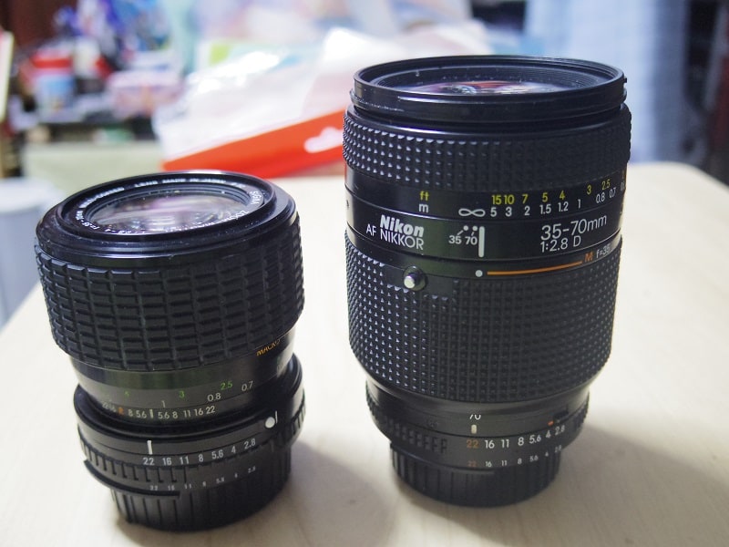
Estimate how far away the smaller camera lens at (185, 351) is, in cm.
22.6
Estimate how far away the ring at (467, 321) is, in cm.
22.7
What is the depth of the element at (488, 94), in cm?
20.7
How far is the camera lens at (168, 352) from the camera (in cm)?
22.6
